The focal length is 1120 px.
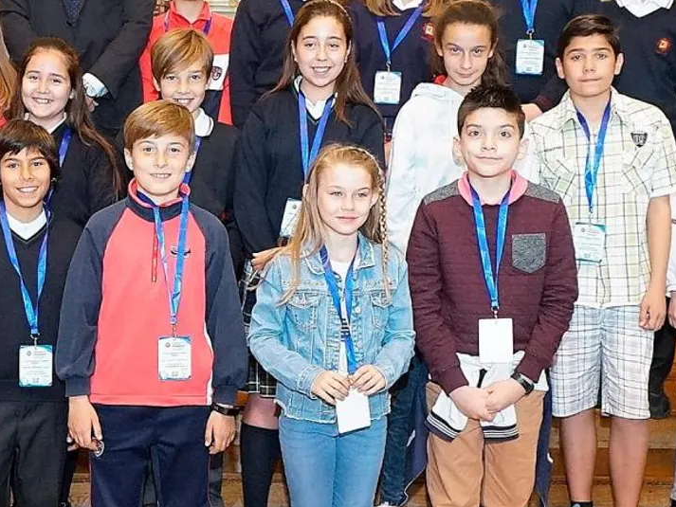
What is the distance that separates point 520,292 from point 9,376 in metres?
1.32

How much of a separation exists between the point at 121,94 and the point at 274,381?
124cm

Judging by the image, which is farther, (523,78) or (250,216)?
(523,78)

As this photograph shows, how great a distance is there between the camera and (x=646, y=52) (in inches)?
145

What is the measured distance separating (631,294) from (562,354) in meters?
0.25

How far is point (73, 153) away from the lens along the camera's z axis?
302 centimetres

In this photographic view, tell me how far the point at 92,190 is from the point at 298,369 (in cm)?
79

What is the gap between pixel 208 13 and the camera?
4.16 meters

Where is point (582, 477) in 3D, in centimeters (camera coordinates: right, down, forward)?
(72, 66, 342)

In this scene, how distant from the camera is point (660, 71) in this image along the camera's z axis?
3.69 meters

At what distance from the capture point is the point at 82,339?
272 centimetres

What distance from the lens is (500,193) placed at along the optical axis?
2.90 metres

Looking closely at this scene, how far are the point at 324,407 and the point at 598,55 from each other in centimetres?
123

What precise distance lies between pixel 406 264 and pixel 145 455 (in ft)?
2.73

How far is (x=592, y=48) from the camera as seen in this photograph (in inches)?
123

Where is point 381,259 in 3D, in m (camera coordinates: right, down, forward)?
(0.11, 0.01, 2.82)

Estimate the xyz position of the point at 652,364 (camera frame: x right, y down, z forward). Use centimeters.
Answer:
(108, 38, 401)

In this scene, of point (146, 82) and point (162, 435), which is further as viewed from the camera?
point (146, 82)

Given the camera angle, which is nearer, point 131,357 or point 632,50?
point 131,357

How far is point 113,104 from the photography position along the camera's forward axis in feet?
12.3

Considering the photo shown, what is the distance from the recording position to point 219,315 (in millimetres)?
2813
